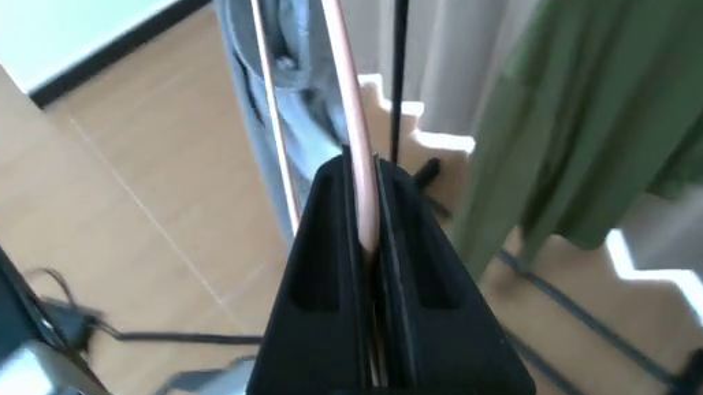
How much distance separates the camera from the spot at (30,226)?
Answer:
1.344 meters
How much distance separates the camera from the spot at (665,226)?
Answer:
1.038 meters
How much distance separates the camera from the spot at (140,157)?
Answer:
1.417 meters
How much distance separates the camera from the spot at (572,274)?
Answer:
1.080 meters
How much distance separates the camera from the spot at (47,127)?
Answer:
1.531 meters
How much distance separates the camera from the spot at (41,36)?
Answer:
1.556 meters
